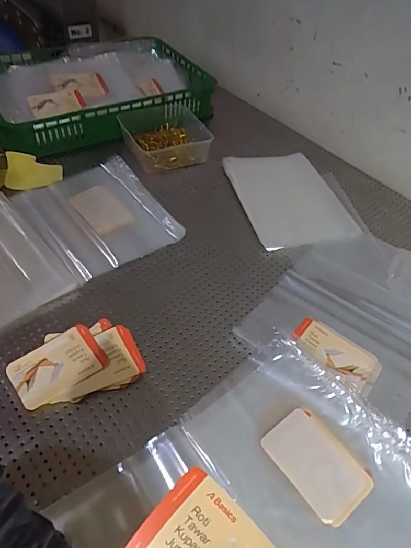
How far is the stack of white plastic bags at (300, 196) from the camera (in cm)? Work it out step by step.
Edge pixels: (223, 159), (361, 232)
True size: about 37.4 cm
Size in pixels = sqrt((361 - 223)^2 + (232 - 159)^2) = 156 px
Focal length: about 370 px
Depth = focal length * true size / size in pixels = 370 * 37.4 / 156 = 88.7 cm
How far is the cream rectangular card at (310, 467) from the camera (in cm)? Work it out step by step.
Edge pixels: (280, 421), (355, 508)
True size: about 16.1 cm
Size in pixels = sqrt((355 - 280)^2 + (508 - 421)^2) = 115 px
Depth = focal length * true size / size in pixels = 370 * 16.1 / 115 = 51.8 cm
